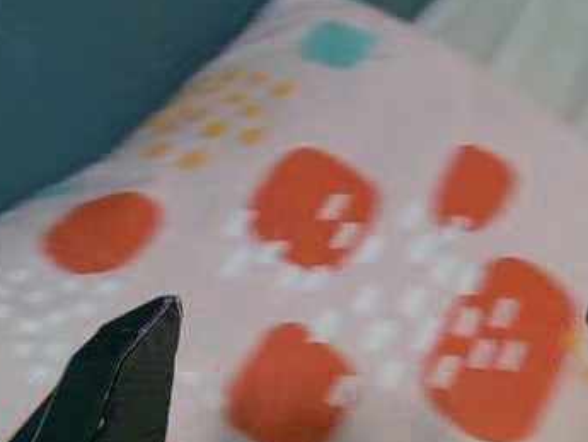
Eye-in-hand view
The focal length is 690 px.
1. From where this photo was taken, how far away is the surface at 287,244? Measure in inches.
Approximately 13.4 inches.
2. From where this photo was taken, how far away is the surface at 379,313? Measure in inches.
Approximately 12.5 inches.
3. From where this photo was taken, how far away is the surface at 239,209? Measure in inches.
Approximately 14.1 inches.
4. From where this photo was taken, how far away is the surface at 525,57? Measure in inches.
Approximately 27.5 inches.
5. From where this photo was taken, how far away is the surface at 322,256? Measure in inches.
Approximately 13.2 inches.
